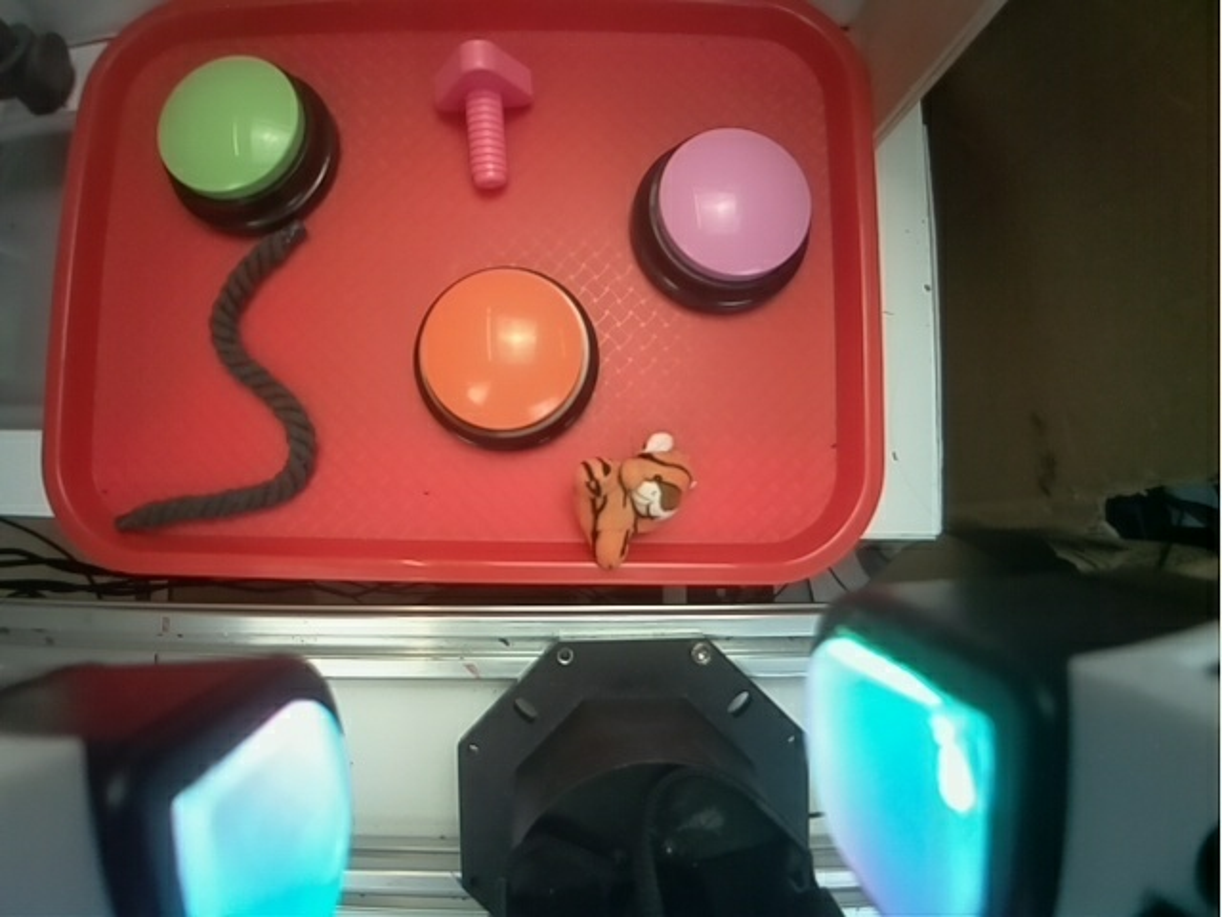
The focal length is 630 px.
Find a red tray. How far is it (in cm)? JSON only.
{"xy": [764, 478], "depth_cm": 31.2}
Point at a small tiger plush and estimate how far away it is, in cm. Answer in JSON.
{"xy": [631, 497], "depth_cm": 28.6}
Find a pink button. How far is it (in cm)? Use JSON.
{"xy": [724, 214], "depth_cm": 28.5}
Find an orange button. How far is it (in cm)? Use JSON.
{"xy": [505, 352], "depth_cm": 28.6}
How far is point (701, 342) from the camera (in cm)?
31.6
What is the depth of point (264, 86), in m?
0.29
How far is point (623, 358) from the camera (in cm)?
31.4
